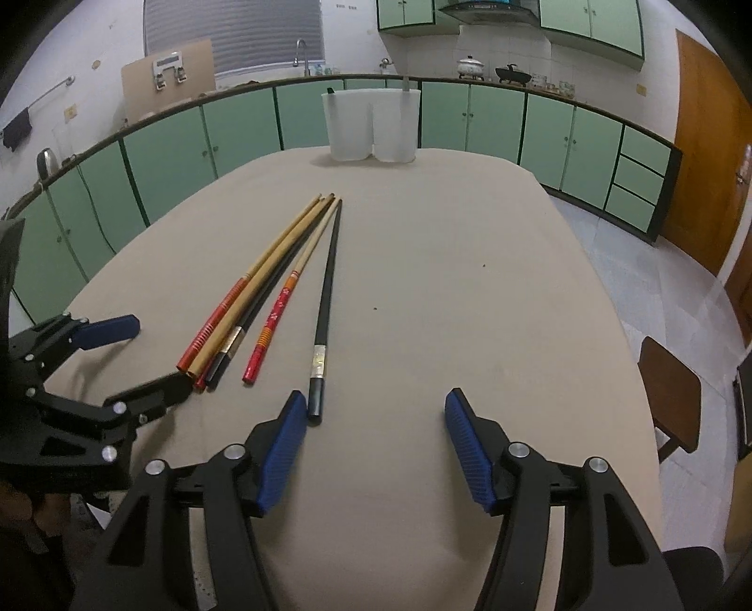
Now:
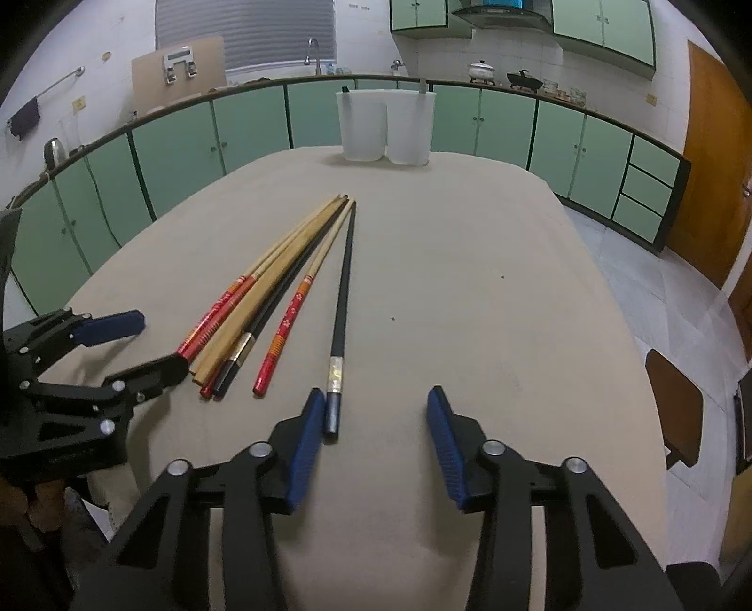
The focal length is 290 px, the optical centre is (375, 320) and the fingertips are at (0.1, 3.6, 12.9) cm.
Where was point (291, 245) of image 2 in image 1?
[279, 245]
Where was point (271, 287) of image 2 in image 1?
[260, 284]
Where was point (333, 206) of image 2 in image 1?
[319, 205]
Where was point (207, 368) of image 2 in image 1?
[200, 361]
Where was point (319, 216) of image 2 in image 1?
[306, 216]
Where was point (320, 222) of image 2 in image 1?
[306, 221]
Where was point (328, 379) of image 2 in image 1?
[312, 366]
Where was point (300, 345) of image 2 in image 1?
[287, 337]
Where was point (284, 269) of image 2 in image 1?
[271, 267]
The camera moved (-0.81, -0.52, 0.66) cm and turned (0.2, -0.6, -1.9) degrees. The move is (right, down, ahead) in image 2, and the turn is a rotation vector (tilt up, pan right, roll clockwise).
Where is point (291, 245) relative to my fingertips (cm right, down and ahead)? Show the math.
Same point in image 1: (279, 245)
Lens distortion: small
Corrected for the turn = (279, 245) rotated by (-0.2, 0.6, 1.9) degrees = (285, 243)
Shift in x = 285 − 291 = -6 px, too small to triangulate
Depth ≈ 21.3 cm
Right of the camera ≈ -6.6 cm
Down from the camera ≈ -5.8 cm
From the fingertips = (right, down, depth) − fingertips = (-6.6, -5.8, 21.3) − (0.1, 3.6, 12.9) = (-6.7, -9.4, 8.4) cm
Between the fingers? no
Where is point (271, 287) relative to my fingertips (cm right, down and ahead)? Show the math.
Same point in image 1: (260, 284)
Lens distortion: small
Corrected for the turn = (260, 284) rotated by (-0.2, 0.6, 1.9) degrees = (265, 281)
Shift in x = 265 − 271 = -6 px, too small to triangulate
Depth ≈ 18.2 cm
Right of the camera ≈ -6.9 cm
Down from the camera ≈ -2.2 cm
From the fingertips = (right, down, depth) − fingertips = (-6.9, -2.2, 18.2) − (0.1, 3.6, 12.9) = (-7.0, -5.8, 5.3) cm
Between the fingers? no
